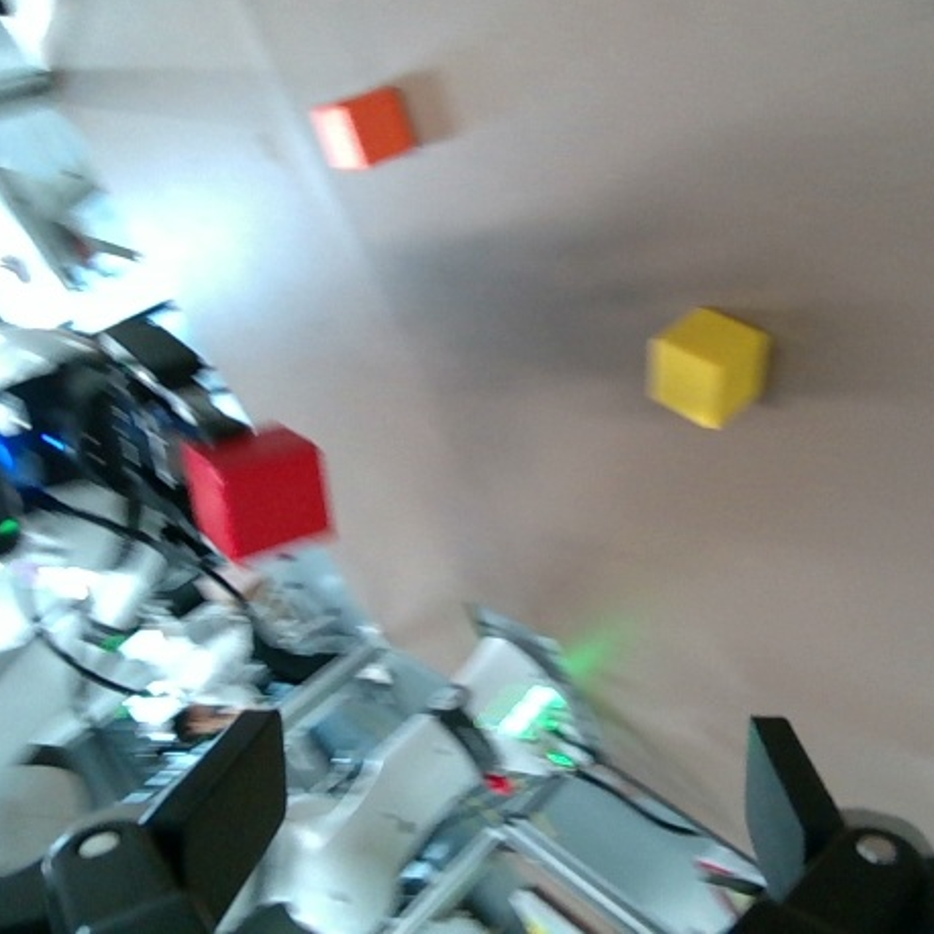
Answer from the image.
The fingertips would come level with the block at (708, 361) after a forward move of 308 mm.
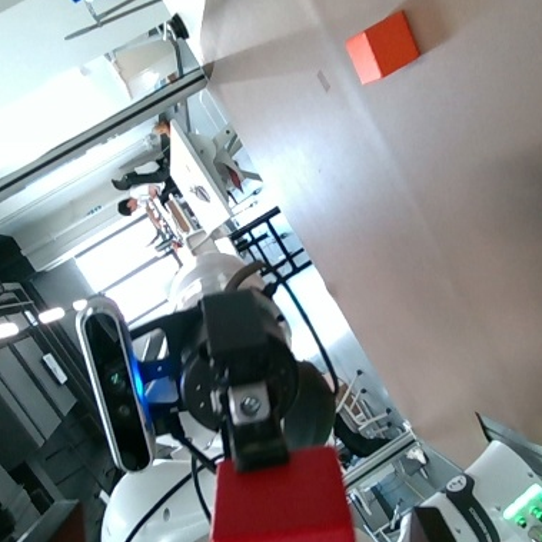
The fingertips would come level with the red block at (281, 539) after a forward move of 113 mm.
